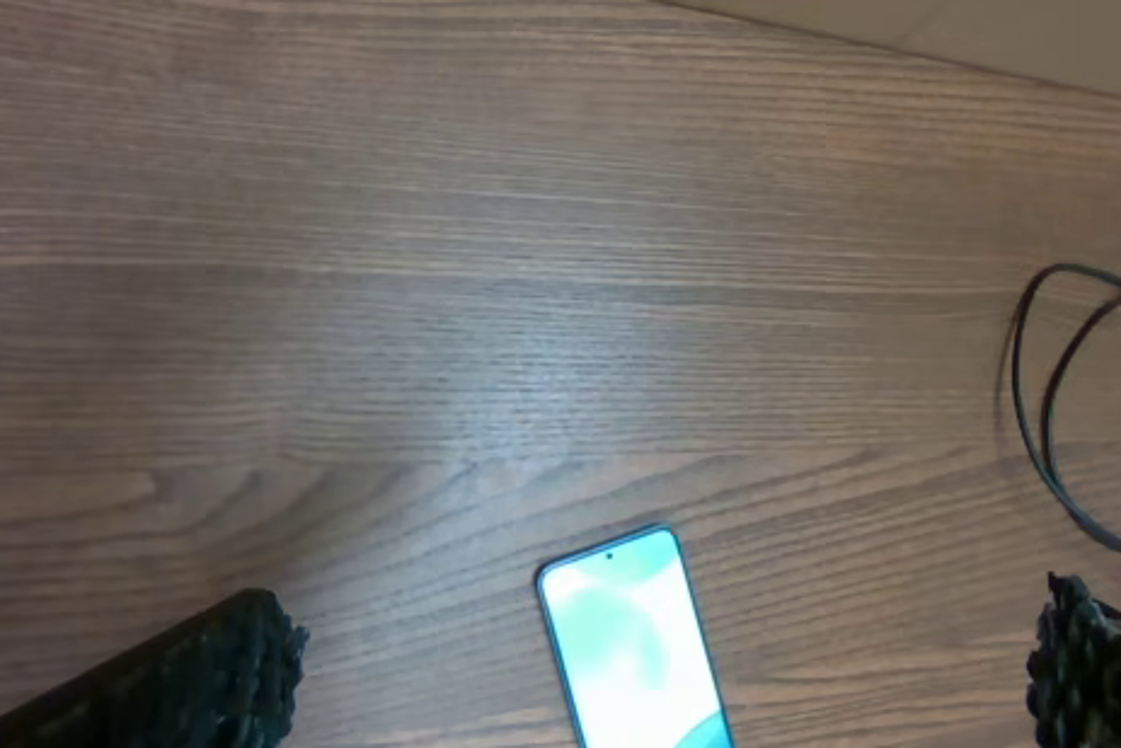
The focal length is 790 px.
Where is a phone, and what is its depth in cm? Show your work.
Position in the image: (618, 608)
Edges: (565, 692), (705, 654)
Apparent size = sqrt((705 - 565)^2 + (692 - 654)^2) = 145 px
Physical size ≈ 7.3 cm
Distance = focal length * physical size / apparent size = 790 * 7.3 / 145 = 39.8 cm
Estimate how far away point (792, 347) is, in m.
0.46
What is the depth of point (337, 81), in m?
0.37
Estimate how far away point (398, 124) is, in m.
0.38
